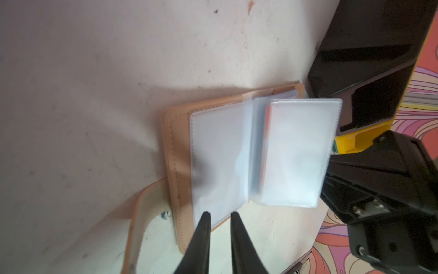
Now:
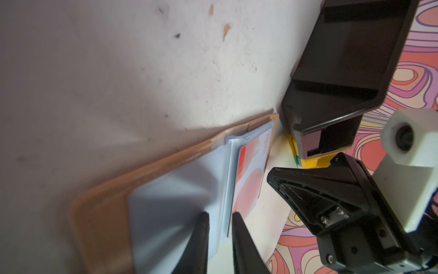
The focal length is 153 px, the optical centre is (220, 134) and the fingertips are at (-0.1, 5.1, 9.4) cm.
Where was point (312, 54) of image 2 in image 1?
[340, 24]
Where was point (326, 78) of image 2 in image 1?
[356, 43]
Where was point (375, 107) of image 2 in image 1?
[409, 62]
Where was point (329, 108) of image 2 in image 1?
[358, 72]
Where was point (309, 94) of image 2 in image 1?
[337, 63]
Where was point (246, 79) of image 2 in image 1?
[269, 48]
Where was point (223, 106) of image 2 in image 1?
[250, 70]
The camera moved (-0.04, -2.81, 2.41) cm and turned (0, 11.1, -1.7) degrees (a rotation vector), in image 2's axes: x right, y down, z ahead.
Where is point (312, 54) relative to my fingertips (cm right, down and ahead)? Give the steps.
Same point in image 1: (340, 24)
Lens distortion: small, but non-square pixels can throw off triangulation
Estimated depth ≈ 16.6 cm
Right of the camera ≈ 10.1 cm
Down from the camera ≈ -8.2 cm
Offset = (right, down, depth) - fingertips = (10.1, -8.2, 16.6) - (-0.1, 5.1, 9.4) = (10.2, -13.3, 7.2) cm
Between the fingers? no
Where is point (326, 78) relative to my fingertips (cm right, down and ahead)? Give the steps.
Same point in image 1: (356, 43)
Lens distortion: small, but non-square pixels can throw off triangulation
Estimated depth ≈ 14.4 cm
Right of the camera ≈ 10.1 cm
Down from the camera ≈ -4.9 cm
Offset = (right, down, depth) - fingertips = (10.1, -4.9, 14.4) - (-0.1, 5.1, 9.4) = (10.2, -10.0, 5.0) cm
Between the fingers? no
